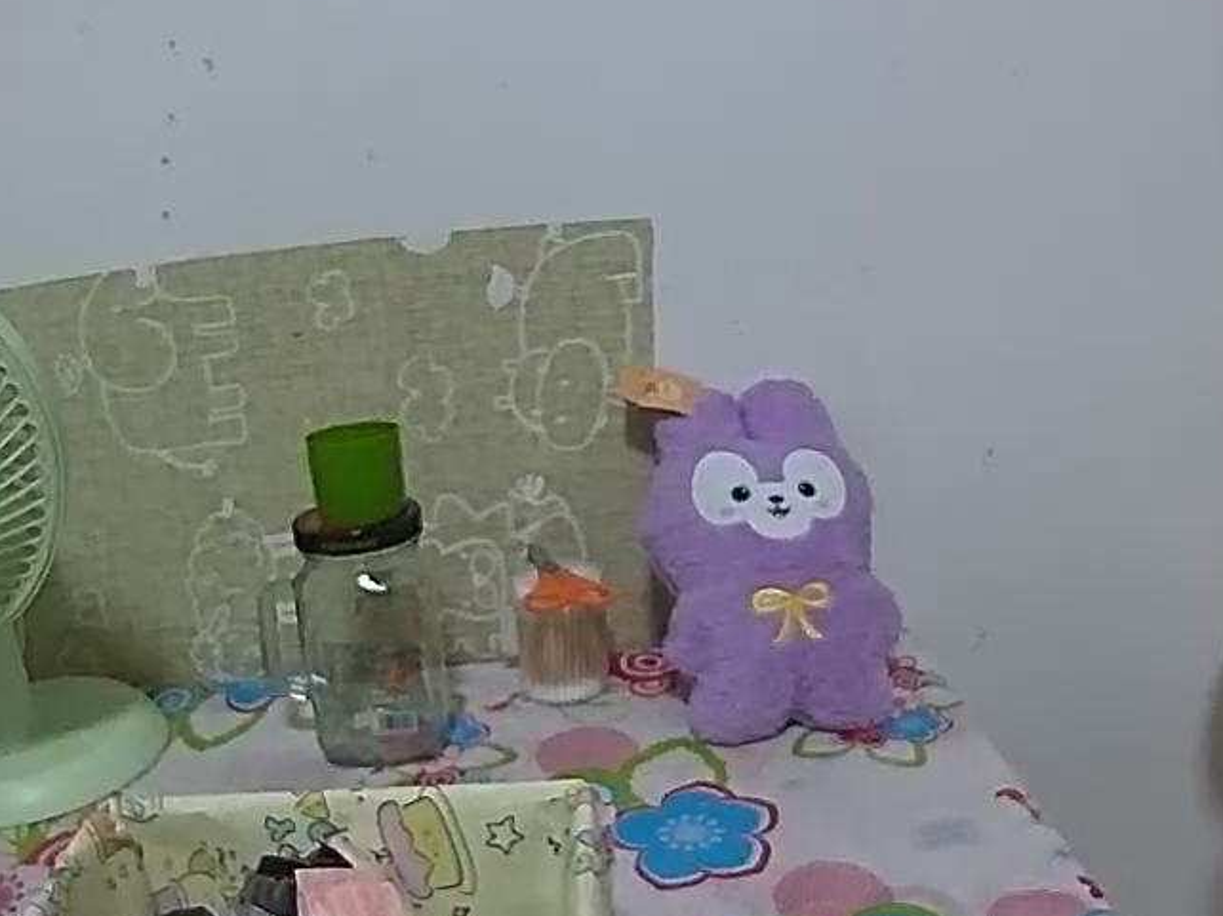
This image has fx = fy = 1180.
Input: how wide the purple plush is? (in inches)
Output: 4.7 inches
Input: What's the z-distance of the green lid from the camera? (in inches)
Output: 23.9 inches
